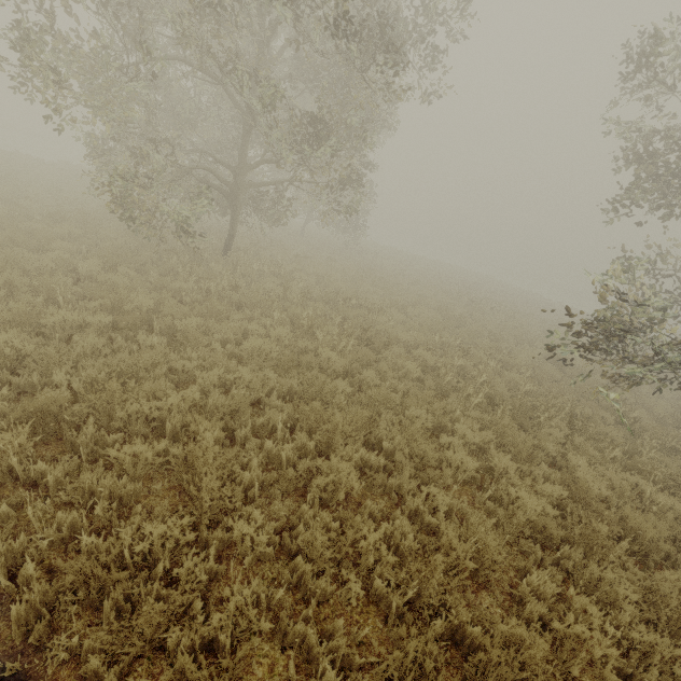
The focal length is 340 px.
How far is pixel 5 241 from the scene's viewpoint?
8.44 metres

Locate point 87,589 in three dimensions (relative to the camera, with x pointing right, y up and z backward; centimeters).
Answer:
(-221, -218, -301)

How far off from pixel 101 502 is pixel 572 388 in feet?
39.9

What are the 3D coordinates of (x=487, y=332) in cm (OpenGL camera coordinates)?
(666, 37, -1561)

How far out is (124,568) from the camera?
3242mm

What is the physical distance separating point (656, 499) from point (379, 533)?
590cm

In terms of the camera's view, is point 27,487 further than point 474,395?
No

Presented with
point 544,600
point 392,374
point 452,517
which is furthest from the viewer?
point 392,374

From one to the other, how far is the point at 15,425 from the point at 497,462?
692 cm

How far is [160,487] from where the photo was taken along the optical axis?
4.08m

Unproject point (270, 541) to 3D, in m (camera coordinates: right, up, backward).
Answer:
(-0.75, -2.18, -3.74)

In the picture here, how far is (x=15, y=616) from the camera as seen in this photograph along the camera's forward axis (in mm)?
2530

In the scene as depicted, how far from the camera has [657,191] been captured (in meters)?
10.3

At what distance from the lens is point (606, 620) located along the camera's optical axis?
4.03 metres

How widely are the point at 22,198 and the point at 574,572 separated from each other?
18.0m

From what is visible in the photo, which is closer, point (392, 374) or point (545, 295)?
point (392, 374)

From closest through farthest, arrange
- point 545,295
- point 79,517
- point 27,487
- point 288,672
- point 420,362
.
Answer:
point 288,672 < point 79,517 < point 27,487 < point 420,362 < point 545,295

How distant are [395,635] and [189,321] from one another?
622 centimetres

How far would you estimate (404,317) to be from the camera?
1279cm

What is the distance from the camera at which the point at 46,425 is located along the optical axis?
4178mm

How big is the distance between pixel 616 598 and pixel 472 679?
250cm

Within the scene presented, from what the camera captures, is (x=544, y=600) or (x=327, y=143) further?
(x=327, y=143)

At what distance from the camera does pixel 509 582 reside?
12.9ft
